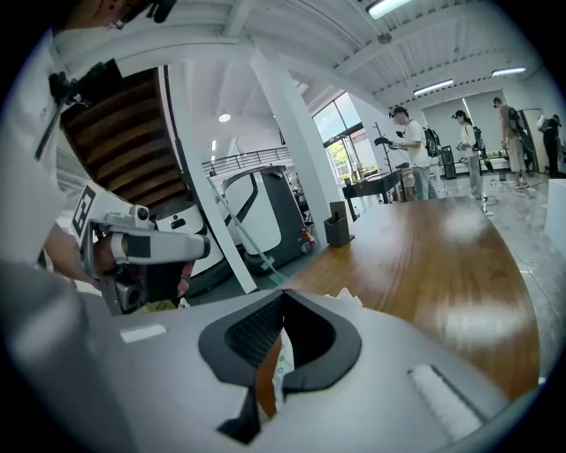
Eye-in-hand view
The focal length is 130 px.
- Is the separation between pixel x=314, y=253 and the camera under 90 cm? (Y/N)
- N
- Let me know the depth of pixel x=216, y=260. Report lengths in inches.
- 55.6 in
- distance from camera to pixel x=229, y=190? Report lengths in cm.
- 122.3 cm
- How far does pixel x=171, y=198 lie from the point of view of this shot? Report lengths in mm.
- 1849 mm
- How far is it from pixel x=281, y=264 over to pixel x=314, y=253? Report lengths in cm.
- 35.8 cm
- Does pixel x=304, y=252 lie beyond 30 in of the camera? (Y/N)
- Y
